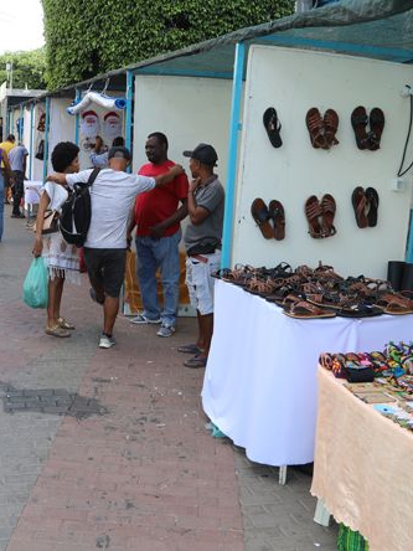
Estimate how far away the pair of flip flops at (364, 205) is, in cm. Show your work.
Endpoints: (362, 186), (362, 228)
Actual size ≈ 30.3 cm
Size in the image = 228 - 186 = 42 px
Focal length ≈ 730 px
Depth = focal length · actual size / size in the image = 730 · 30.3 / 42 = 526.6 cm
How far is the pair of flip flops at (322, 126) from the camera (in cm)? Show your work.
Endpoints: (316, 107), (316, 149)
Actual size ≈ 28.2 cm
Size in the image = 149 - 107 = 42 px
Depth = focal length · actual size / size in the image = 730 · 28.2 / 42 = 490.1 cm
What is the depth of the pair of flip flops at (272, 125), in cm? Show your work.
Endpoints: (267, 107), (279, 148)
Actual size ≈ 27.8 cm
Size in the image = √((279 - 267)² + (148 - 107)²) = 43 px
Depth = focal length · actual size / size in the image = 730 · 27.8 / 43 = 472.0 cm
